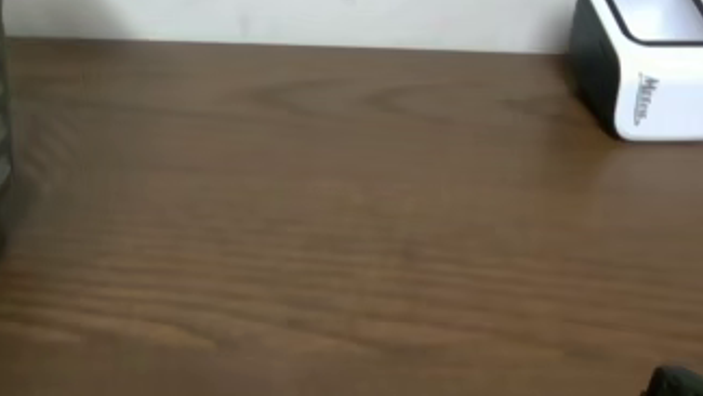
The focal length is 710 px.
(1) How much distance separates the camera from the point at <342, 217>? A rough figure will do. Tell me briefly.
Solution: In camera coordinates, the point at <342, 217> has a depth of 40 cm.
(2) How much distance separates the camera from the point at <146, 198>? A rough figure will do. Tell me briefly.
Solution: In camera coordinates, the point at <146, 198> has a depth of 41 cm.
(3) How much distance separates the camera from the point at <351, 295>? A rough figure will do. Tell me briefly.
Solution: In camera coordinates, the point at <351, 295> has a depth of 35 cm.
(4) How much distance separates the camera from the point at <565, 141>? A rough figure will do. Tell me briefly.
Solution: In camera coordinates, the point at <565, 141> has a depth of 49 cm.
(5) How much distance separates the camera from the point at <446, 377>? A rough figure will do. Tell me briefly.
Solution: In camera coordinates, the point at <446, 377> has a depth of 32 cm.
